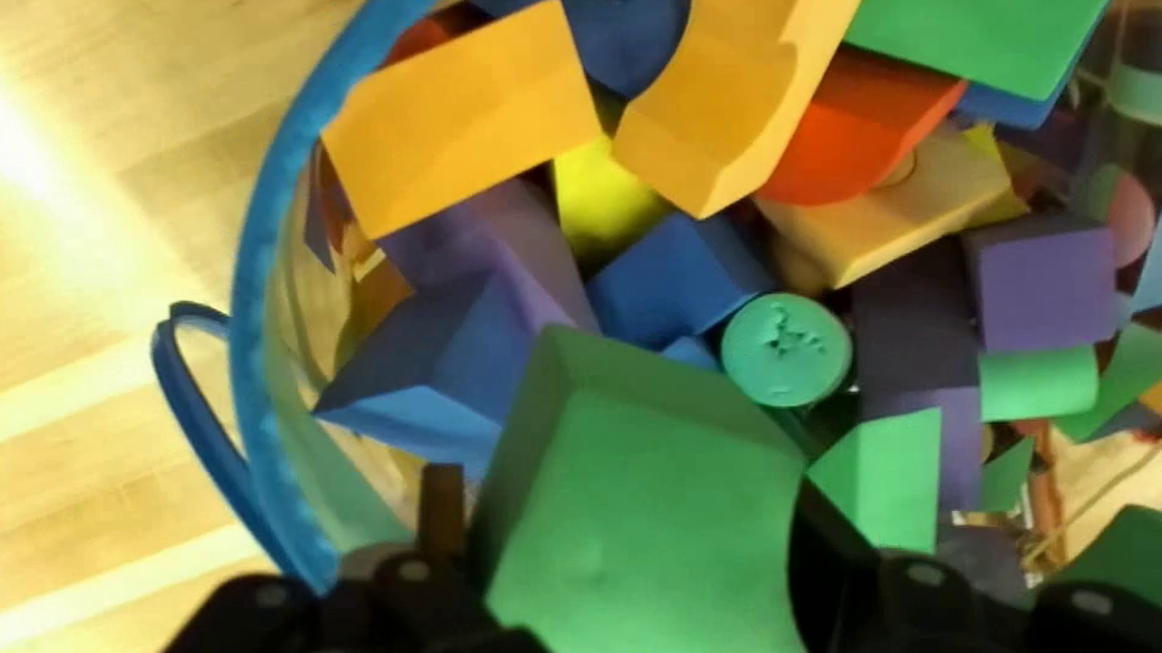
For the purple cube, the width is 4.2 centimetres.
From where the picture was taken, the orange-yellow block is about 23.0 centimetres away.
